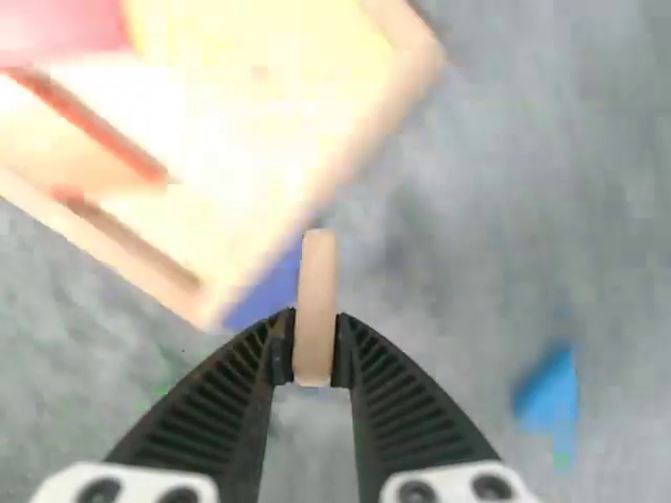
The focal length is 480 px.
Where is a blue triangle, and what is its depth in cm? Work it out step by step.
Location: (547, 391)
Edges: (515, 402), (578, 402)
Size in the image = 578 - 515 = 63 px
Real size: about 2.8 cm
Depth = focal length * real size / size in the image = 480 * 2.8 / 63 = 21.3 cm
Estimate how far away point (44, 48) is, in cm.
13.3
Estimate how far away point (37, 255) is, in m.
0.17
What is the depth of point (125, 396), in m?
0.19
